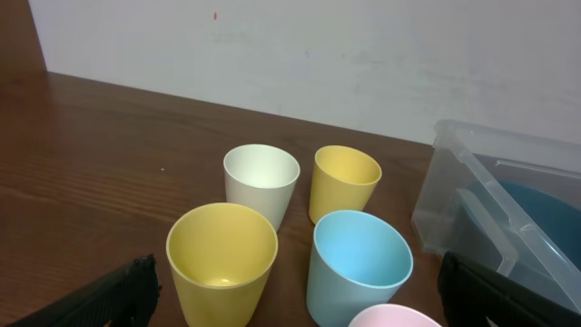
If something struck the pink cup at (390, 312) on its right as seen in the photo, would the pink cup at (390, 312) move toward the middle or the edge of the frame?
the middle
From the camera's view, which side of the gripper is the blue cup at (361, 259) not on, left or right?
left
